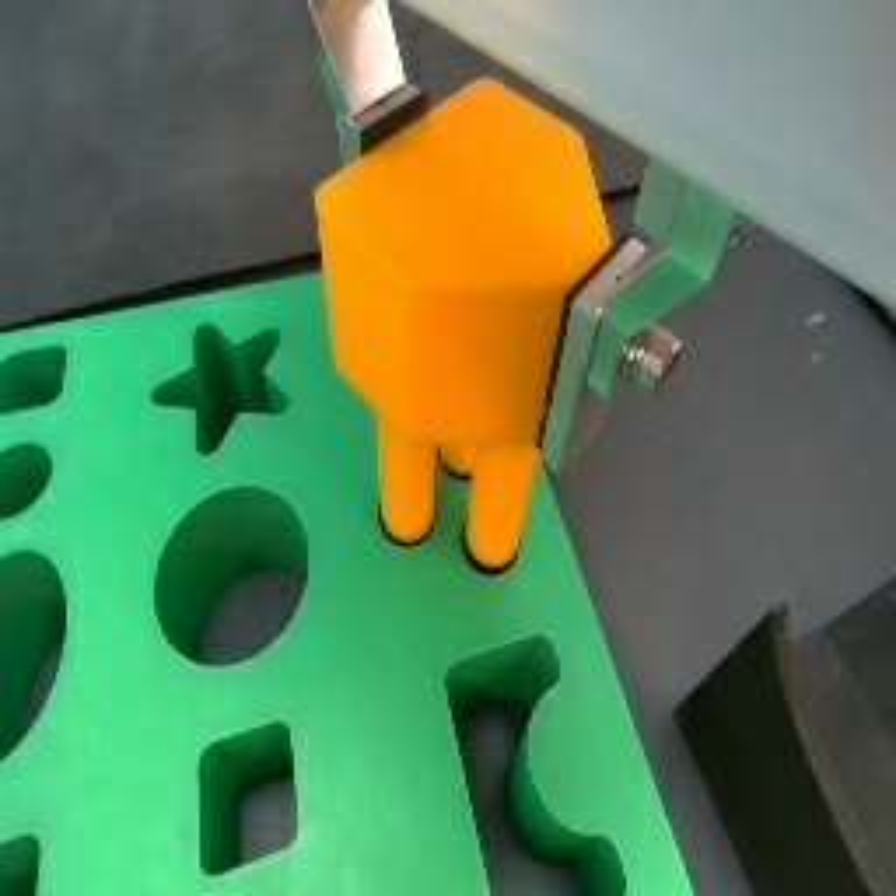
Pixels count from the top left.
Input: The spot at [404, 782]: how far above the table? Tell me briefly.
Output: Its height is 0.047 metres.
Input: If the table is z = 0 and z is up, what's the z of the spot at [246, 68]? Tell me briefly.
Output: It's 0.062 metres up.
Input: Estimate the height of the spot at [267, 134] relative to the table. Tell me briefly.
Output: Its height is 0.040 metres.
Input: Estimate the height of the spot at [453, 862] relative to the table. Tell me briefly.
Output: Its height is 0.048 metres.
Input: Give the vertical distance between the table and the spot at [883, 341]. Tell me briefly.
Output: Its height is 0.000 metres.
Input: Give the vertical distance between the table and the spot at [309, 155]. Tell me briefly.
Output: Its height is 0.031 metres.
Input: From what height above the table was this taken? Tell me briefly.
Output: The camera is at 0.222 metres.
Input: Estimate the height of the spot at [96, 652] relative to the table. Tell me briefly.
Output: It's 0.045 metres up.
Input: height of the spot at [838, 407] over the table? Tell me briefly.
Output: It's 0.000 metres up.
